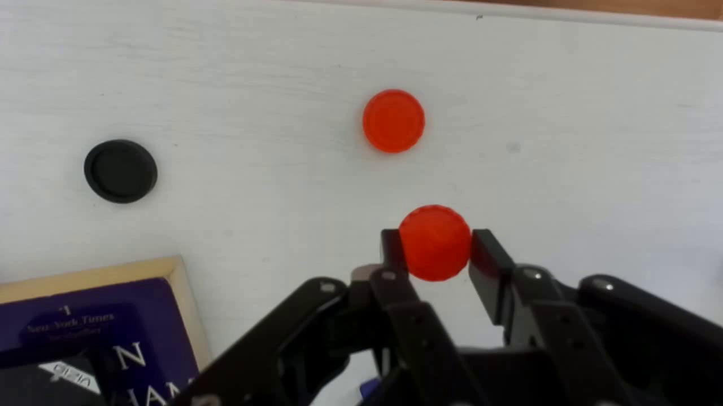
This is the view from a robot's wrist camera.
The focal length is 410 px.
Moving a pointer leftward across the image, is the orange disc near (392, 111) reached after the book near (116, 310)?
no
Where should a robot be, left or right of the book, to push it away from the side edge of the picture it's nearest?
left
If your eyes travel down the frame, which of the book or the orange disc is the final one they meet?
the book
